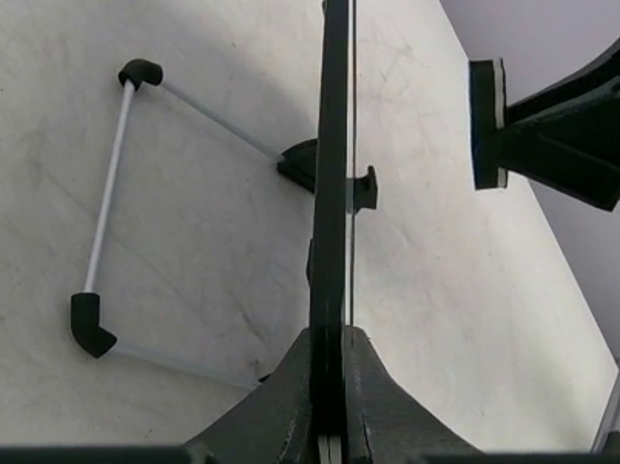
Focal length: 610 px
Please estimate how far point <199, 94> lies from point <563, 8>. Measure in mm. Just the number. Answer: 640
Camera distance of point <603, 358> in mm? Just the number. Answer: 758
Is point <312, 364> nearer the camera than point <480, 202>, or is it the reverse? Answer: point <312, 364>
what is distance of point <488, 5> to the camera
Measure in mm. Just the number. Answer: 861
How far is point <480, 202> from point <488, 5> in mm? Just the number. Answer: 368
